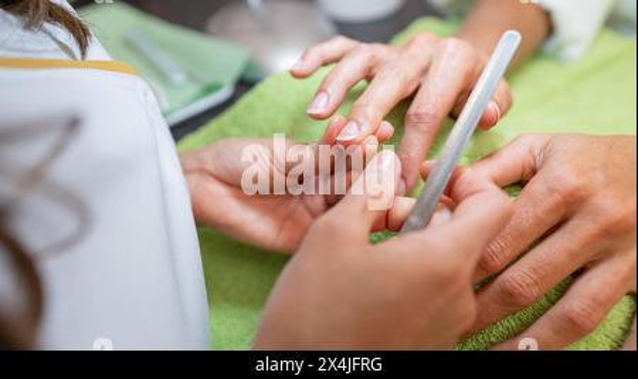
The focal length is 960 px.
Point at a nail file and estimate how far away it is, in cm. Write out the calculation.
Pixel: (462, 132)
Opposite edges: (409, 232), (515, 31)
Span in pixels = √((515 − 409)² + (232 − 31)²) = 227 px
Actual span ≈ 11.5 cm
Distance from the camera = focal length × actual span / span in pixels = 960 × 11.5 / 227 = 48.6 cm
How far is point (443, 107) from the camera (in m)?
0.571
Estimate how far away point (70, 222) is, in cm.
45.6
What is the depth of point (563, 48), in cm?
68.8
